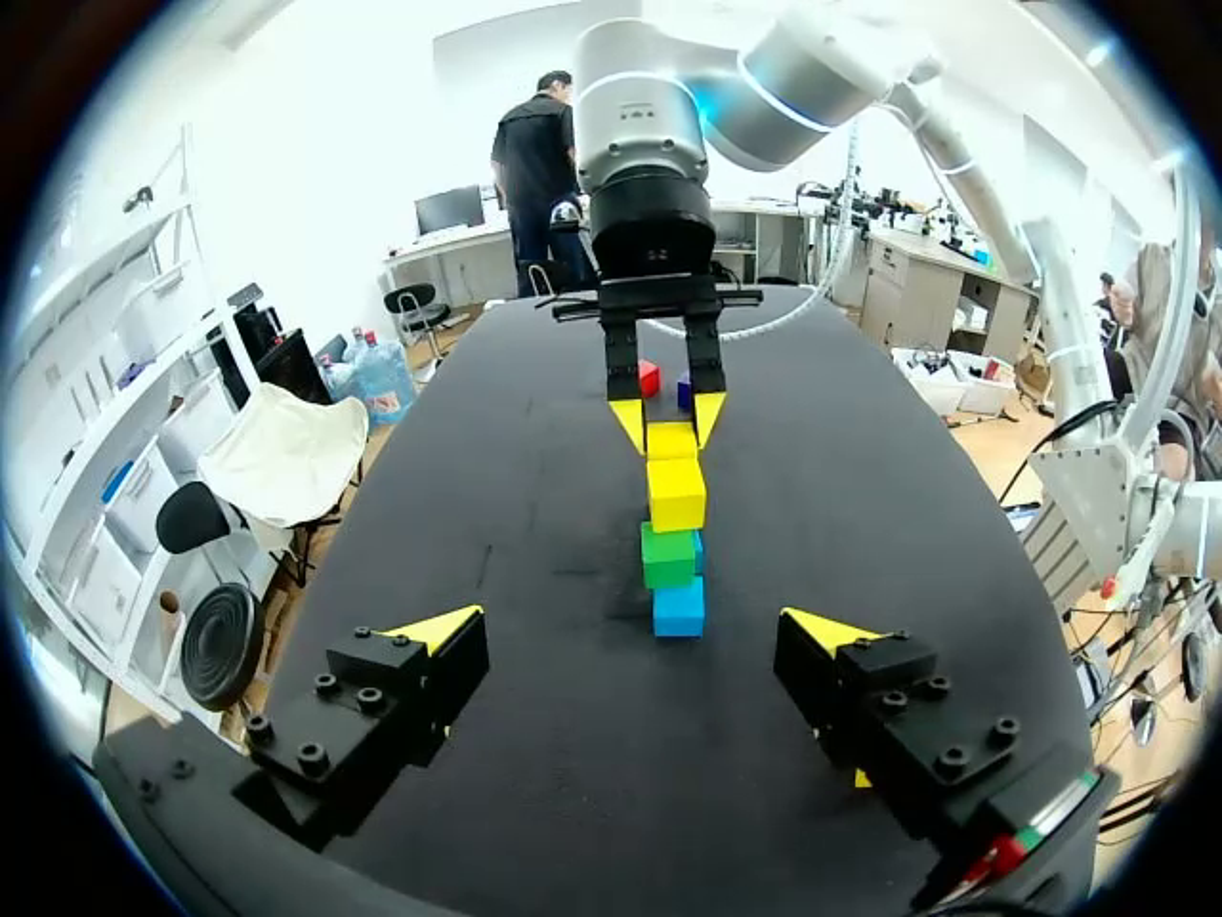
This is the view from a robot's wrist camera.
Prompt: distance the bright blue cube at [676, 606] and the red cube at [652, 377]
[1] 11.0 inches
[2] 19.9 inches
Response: 1

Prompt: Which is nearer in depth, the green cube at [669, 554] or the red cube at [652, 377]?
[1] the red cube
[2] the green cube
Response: 2

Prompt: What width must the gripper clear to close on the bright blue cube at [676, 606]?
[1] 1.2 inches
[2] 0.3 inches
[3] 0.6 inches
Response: 1

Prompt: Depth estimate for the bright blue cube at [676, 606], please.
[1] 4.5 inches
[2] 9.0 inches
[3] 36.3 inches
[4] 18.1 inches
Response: 2

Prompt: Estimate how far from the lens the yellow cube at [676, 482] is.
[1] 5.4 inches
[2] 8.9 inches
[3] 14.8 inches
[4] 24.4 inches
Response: 2

